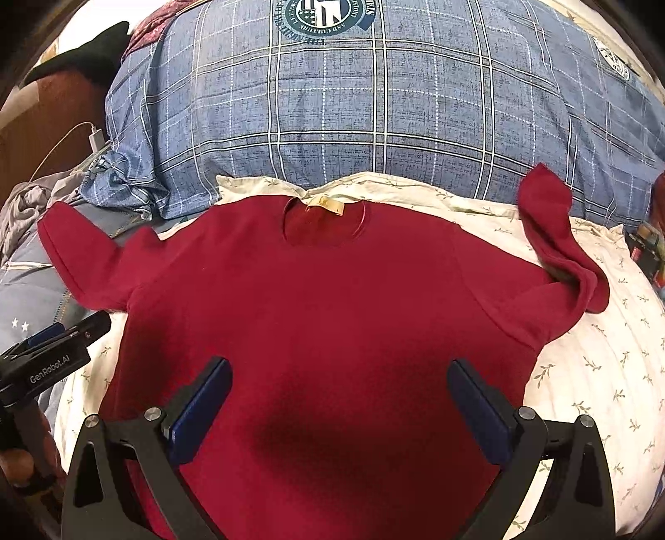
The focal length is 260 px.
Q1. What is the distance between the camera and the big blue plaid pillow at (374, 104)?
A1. 29.1 centimetres.

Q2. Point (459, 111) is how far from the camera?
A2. 26.9 centimetres.

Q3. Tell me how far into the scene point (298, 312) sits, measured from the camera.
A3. 20.2 centimetres.

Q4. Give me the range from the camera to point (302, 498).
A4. 10.3 centimetres.

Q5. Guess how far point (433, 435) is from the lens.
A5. 12.3 centimetres.

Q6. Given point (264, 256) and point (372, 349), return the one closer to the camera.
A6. Point (372, 349).

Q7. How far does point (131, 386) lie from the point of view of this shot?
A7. 14.8 centimetres.

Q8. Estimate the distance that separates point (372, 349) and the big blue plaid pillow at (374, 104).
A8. 32.0 centimetres.

